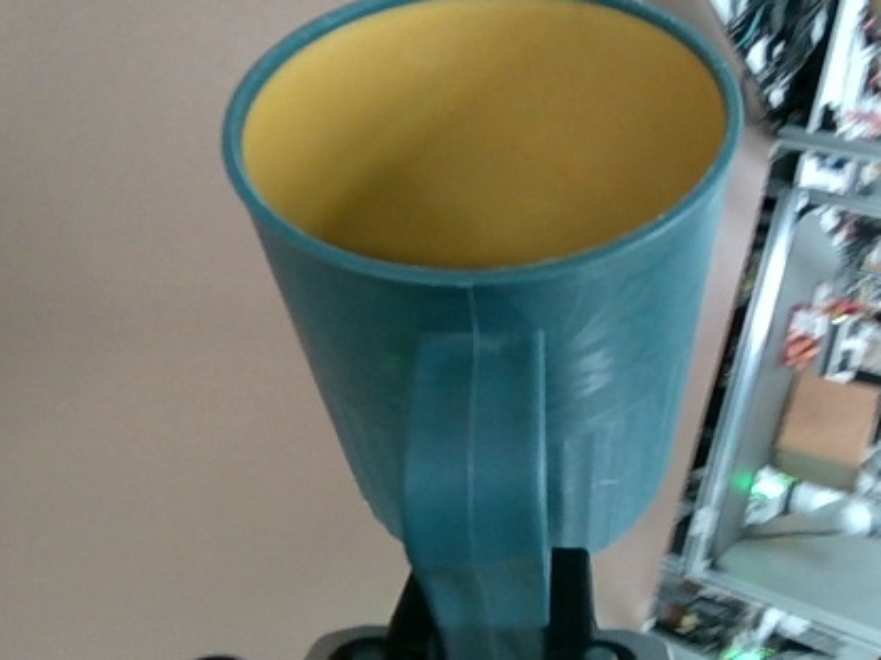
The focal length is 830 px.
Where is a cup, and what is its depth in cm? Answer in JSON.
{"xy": [478, 166], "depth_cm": 17.3}
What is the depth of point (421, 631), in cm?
12.8
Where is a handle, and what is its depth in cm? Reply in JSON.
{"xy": [474, 493], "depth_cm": 9.6}
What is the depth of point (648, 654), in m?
0.13
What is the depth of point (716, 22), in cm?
118.4
